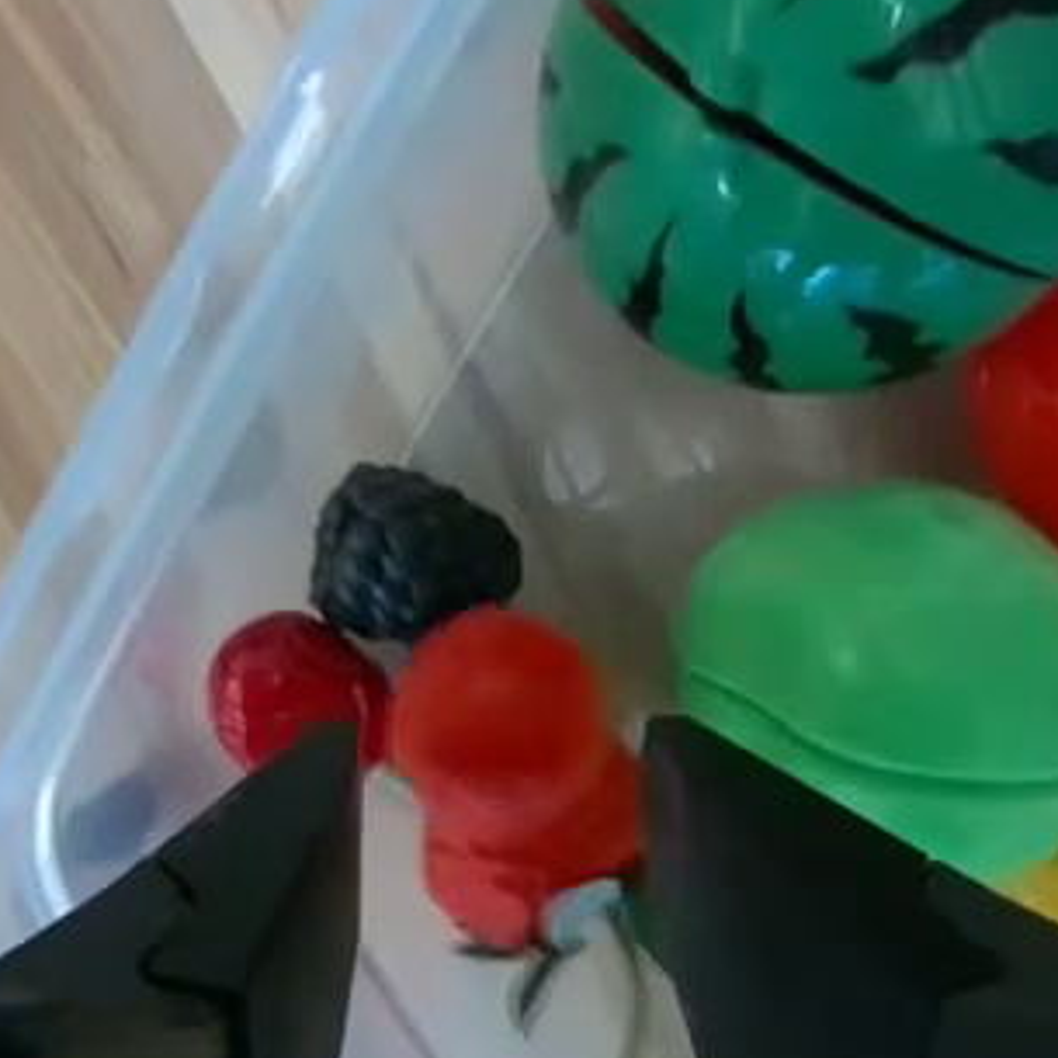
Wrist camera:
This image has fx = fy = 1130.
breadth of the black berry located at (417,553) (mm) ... 25
